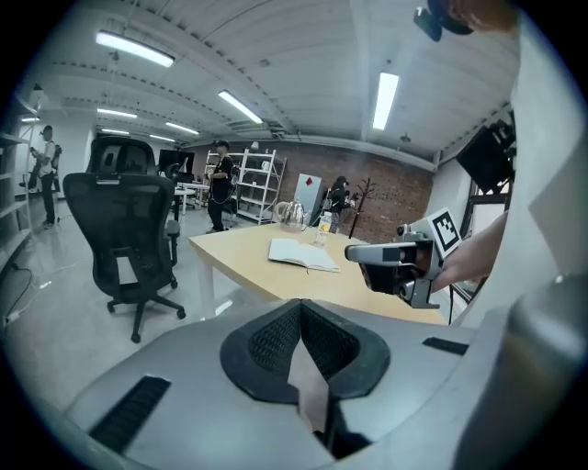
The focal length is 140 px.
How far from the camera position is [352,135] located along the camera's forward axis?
295.5cm

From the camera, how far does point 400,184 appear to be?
9.288ft

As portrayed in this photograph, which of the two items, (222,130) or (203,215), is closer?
(203,215)

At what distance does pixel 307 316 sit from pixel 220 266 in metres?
0.408

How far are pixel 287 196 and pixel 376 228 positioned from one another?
100.96 inches

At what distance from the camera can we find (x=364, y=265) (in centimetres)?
20.2

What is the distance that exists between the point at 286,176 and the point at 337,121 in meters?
1.999

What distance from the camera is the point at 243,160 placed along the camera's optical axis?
3.591 metres

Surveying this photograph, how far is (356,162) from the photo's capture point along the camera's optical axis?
312.8cm

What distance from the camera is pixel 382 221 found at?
3.110 meters

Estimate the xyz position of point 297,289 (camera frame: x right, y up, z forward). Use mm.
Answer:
(0, -159, 376)

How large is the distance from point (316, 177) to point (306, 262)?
2879 millimetres

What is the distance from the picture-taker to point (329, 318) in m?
0.075

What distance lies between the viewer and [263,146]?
3998mm

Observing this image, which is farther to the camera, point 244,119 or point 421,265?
point 244,119

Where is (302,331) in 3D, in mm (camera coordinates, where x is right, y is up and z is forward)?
(4, -78, 96)

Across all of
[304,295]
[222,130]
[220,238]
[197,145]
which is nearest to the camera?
[304,295]

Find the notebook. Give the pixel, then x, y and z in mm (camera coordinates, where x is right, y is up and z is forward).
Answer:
(303, 254), at (27, -88, 575)
